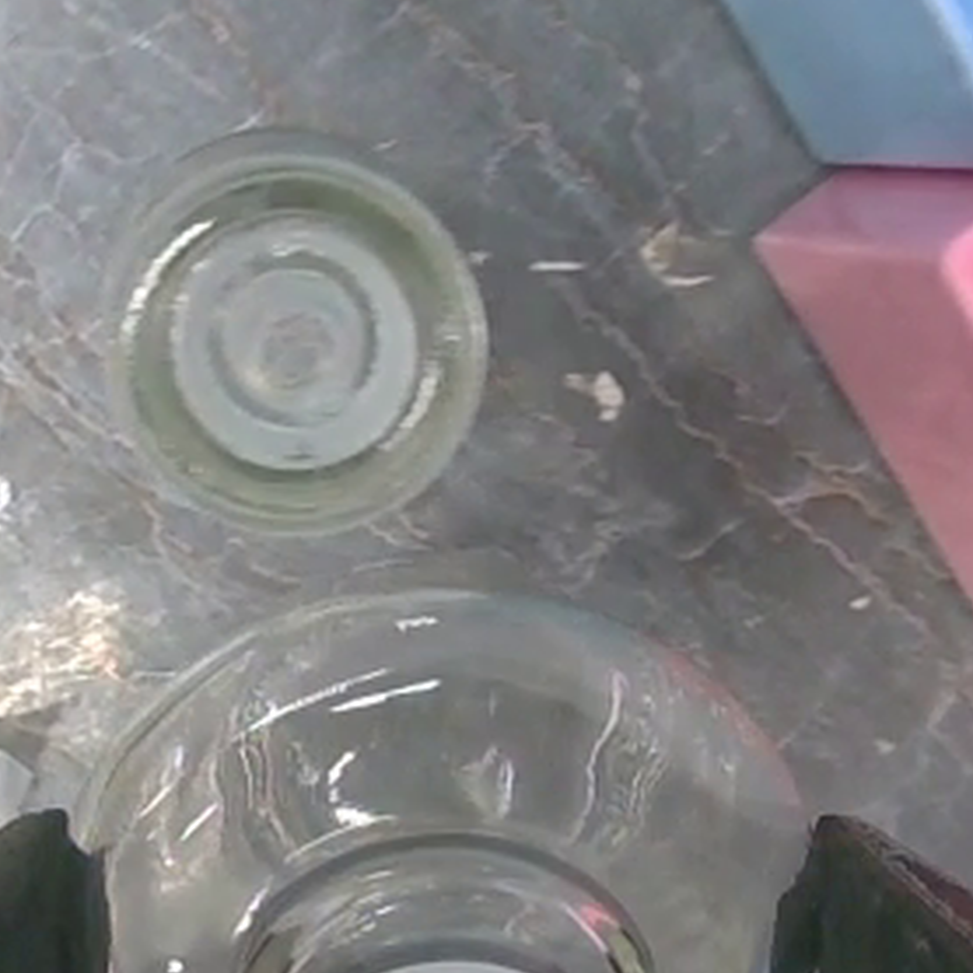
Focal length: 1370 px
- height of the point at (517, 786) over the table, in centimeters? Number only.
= 11
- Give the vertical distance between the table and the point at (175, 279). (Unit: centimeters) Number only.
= 9
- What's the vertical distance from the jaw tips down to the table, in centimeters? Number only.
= 10
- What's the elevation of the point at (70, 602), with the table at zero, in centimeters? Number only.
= 0
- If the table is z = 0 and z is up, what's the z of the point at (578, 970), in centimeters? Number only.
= 12
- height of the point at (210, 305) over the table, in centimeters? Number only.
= 9
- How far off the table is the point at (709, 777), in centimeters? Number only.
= 11
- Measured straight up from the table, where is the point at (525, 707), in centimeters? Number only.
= 11
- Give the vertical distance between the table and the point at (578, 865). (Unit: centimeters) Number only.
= 11
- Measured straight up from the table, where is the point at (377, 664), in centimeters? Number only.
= 10
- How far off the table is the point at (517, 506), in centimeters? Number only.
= 0
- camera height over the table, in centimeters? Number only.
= 23
